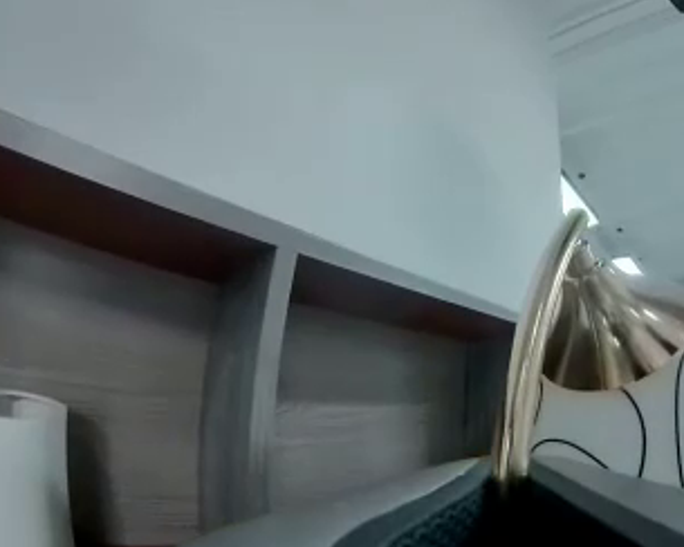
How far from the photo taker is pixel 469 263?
0.48m

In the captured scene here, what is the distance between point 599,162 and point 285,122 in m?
2.73

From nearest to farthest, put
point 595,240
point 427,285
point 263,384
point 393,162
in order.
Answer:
point 263,384, point 427,285, point 393,162, point 595,240

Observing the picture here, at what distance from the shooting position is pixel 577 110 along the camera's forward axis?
172.7cm

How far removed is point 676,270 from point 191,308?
5281 millimetres

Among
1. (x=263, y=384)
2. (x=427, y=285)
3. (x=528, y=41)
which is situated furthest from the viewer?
(x=528, y=41)

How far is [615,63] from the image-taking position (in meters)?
1.32

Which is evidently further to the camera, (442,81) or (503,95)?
(503,95)

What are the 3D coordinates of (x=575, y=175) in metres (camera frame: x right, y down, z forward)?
(1.851, -0.883, 2.306)

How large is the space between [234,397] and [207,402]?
8.2 centimetres

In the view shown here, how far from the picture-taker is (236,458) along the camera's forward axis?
0.582 ft

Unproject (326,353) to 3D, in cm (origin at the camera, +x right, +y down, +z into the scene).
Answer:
(-1.7, 7.6, 33.6)

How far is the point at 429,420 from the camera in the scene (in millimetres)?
382

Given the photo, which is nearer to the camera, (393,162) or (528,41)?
(393,162)

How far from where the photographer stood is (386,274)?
0.22 metres

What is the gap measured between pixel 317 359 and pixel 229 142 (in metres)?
0.21

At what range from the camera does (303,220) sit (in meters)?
0.35

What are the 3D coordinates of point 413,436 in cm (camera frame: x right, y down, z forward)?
(7.2, 18.8, 36.5)

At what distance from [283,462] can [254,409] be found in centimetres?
16.0

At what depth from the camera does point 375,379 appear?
0.36m

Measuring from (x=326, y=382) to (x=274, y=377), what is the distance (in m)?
0.16

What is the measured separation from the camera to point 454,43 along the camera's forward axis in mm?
564

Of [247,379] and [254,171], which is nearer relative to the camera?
[247,379]
